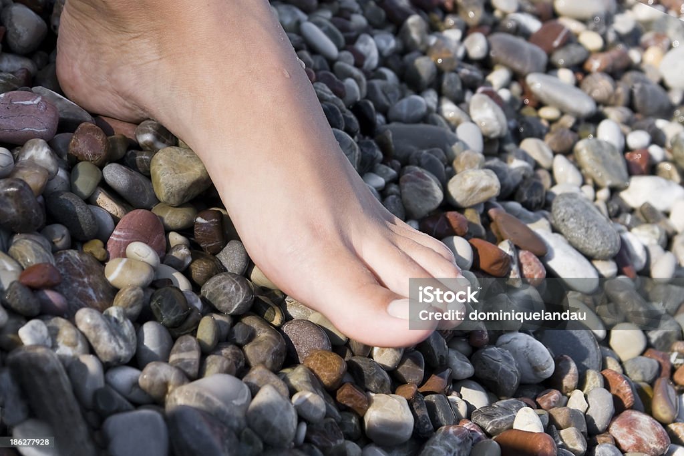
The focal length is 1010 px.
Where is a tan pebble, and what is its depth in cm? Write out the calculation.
Position in the image: (129, 273)
Edges: (105, 271), (153, 275)
Size in the image = √((153 - 105)² + (275 - 271)²) = 48 px
True size ≈ 2.6 cm
Distance = focal length · true size / size in the image = 1010 · 2.6 / 48 = 54.7 cm
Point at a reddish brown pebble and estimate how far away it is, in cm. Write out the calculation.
Position in the image: (137, 232)
Edges: (107, 241), (163, 226)
Size in the image = √((163 - 107)² + (241 - 226)²) = 58 px
True size ≈ 3.3 cm
Distance = focal length · true size / size in the image = 1010 · 3.3 / 58 = 57.5 cm
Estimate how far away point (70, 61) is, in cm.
63.0
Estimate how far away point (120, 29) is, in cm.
60.5
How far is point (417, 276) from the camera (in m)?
0.571
